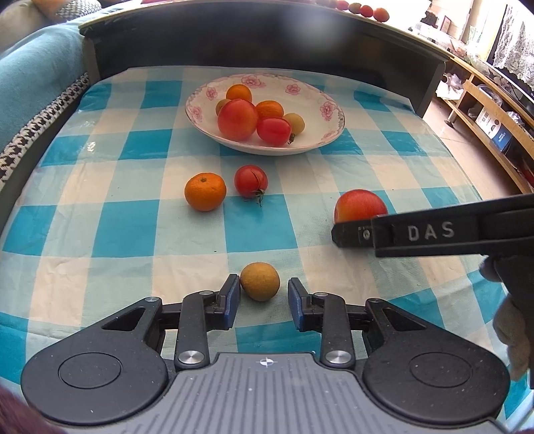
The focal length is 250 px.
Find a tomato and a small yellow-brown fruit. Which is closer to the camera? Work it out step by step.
Tomato: pixel (251, 181), depth ≈ 20.9 cm
Small yellow-brown fruit: pixel (259, 281), depth ≈ 15.5 cm
Depths: 15.5 < 20.9
Closer: small yellow-brown fruit
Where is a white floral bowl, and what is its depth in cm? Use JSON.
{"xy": [329, 110], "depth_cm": 28.7}
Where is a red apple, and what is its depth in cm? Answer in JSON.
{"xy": [359, 205], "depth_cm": 17.7}
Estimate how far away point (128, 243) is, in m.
0.178
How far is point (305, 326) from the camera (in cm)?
10.2
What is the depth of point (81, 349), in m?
0.053
